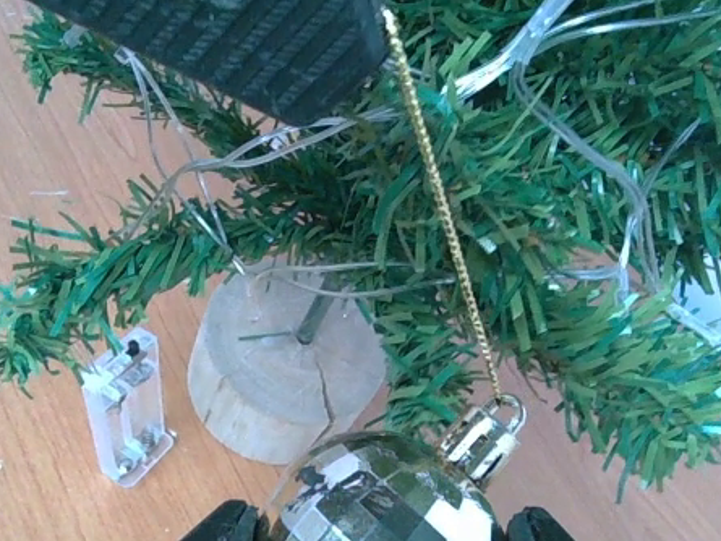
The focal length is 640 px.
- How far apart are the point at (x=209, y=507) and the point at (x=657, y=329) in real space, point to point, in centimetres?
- About 22.6 centimetres.
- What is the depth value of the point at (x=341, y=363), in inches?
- About 12.2 inches.
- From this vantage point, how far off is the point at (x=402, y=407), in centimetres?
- About 12.2 centimetres.
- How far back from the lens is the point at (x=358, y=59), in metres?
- About 0.071 metres.
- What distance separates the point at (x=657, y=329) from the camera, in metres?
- About 0.148 metres.
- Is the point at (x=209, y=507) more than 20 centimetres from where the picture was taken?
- Yes.
